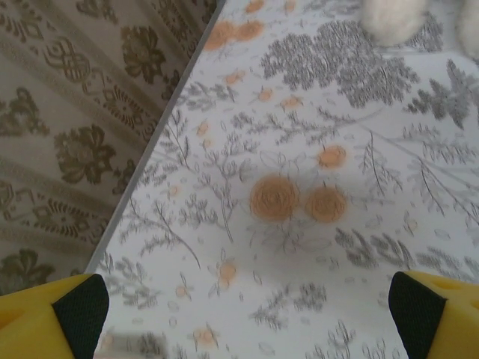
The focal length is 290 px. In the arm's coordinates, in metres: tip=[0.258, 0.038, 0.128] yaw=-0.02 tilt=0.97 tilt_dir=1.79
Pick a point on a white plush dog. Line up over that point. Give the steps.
White plush dog: pixel (393, 19)
Going straight down, the gripper lands at: (307, 308)
Gap right in the image: about 0.096 m
Gap up in the image: about 0.202 m
Image right, in the arm's axes = (cos(yaw), sin(yaw)) = (cos(-0.02), sin(-0.02)) = (1.000, -0.020)
Image up, in the arm's axes = (-sin(yaw), cos(yaw)) = (0.020, 1.000)
Move = gap right * image right + gap up * image up = 0.096 * (1.000, -0.020) + 0.202 * (0.020, 1.000) = (0.100, 0.200) m
New position = tip + move = (0.258, 0.038) + (0.100, 0.200) = (0.358, 0.238) m
Length of the move = sqrt(0.100^2 + 0.200^2) = 0.224 m
Lined up already (within 0.02 m)? 0.224 >= 0.02, so no
